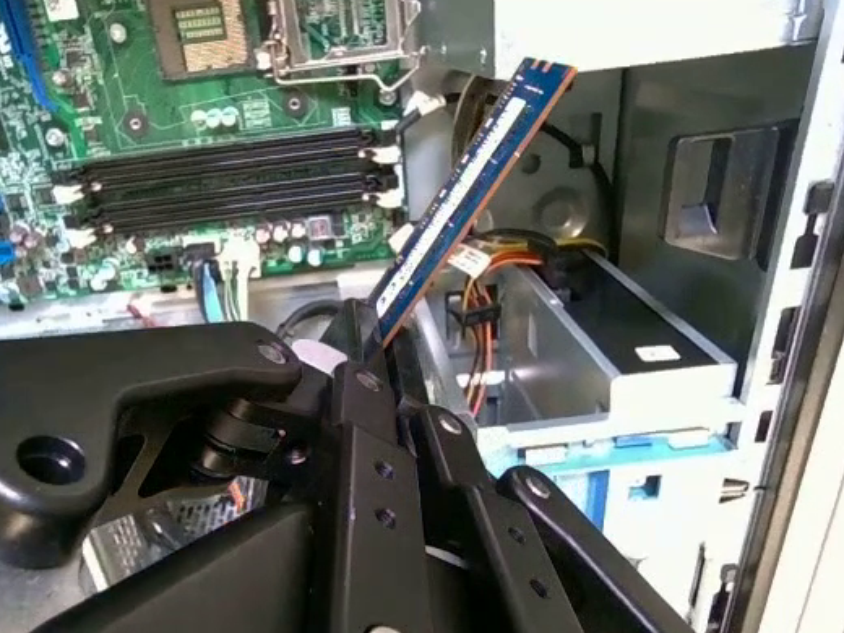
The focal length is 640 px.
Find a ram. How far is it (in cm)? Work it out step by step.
Pixel: (482, 180)
Edges: (376, 317), (553, 62)
Size in the image = √((553 - 376)² + (317 - 62)²) = 310 px
Physical size ≈ 6.8 cm
Depth = focal length · physical size / size in the image = 640 · 6.8 / 310 = 14.0 cm
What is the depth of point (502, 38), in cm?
16.3
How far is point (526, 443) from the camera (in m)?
0.212
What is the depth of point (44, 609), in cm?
6.7
